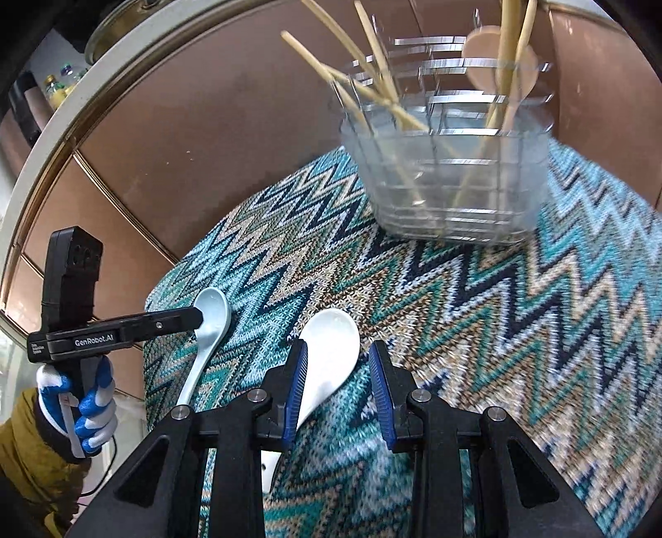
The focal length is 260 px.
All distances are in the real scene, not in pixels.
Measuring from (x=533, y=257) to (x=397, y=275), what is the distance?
0.108m

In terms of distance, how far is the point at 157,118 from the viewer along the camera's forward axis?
0.222 metres

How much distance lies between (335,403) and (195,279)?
232 millimetres

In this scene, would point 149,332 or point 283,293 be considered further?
point 283,293

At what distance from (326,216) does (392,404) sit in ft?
0.694

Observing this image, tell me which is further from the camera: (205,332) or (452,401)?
(205,332)

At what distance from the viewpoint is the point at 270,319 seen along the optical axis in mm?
202

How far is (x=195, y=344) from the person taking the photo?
0.709ft

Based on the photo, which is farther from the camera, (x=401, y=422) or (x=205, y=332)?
(x=205, y=332)

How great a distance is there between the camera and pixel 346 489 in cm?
10.8

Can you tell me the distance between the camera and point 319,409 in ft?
0.474

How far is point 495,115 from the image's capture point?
9.3cm

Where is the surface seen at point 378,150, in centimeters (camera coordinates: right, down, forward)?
(2.5, -8.0, 13.9)

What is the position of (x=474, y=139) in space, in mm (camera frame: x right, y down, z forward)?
(73, -76, 106)

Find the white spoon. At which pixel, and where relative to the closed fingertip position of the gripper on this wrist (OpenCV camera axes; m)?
[327, 360], offset (-0.007, 0.013, 0.025)

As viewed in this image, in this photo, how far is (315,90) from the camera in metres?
0.289

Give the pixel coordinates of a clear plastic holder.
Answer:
(447, 174)

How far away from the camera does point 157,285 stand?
1.033 feet

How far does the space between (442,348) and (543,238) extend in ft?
0.408
